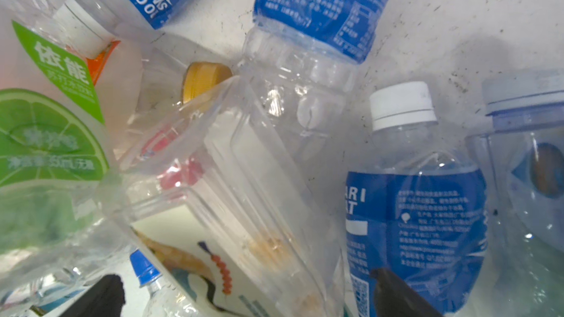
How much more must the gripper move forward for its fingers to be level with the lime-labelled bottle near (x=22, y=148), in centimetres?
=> 1.5 centimetres more.
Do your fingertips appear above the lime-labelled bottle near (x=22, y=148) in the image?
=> No.
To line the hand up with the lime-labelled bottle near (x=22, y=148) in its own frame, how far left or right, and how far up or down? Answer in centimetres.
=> To line the gripper up with the lime-labelled bottle near (x=22, y=148) in its own frame, it should move 7.0 centimetres to the left and 4.4 centimetres up.
